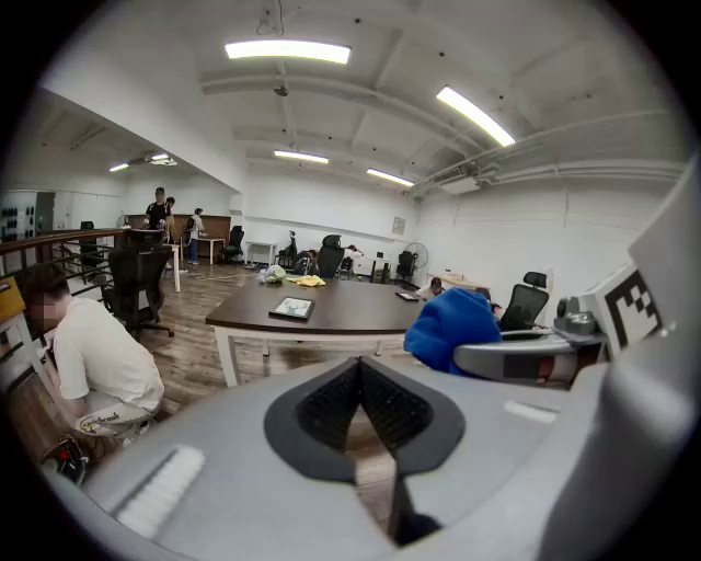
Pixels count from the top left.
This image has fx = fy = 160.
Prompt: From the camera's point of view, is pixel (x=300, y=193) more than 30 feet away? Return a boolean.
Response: False

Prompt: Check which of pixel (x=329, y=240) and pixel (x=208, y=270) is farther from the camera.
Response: Pixel (x=208, y=270).

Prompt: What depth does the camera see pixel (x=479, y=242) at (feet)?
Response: 10.3 feet.

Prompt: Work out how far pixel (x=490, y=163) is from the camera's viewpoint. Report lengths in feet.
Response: 7.2 feet.

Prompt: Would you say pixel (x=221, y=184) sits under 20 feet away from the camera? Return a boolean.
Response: True

